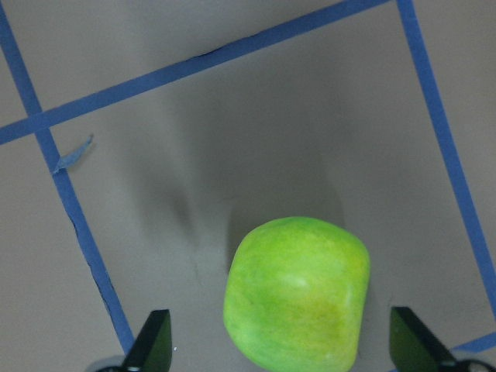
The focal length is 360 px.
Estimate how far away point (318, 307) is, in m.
0.17
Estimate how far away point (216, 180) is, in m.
0.23
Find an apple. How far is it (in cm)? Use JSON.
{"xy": [300, 270], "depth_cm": 17.6}
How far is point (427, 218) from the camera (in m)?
0.23
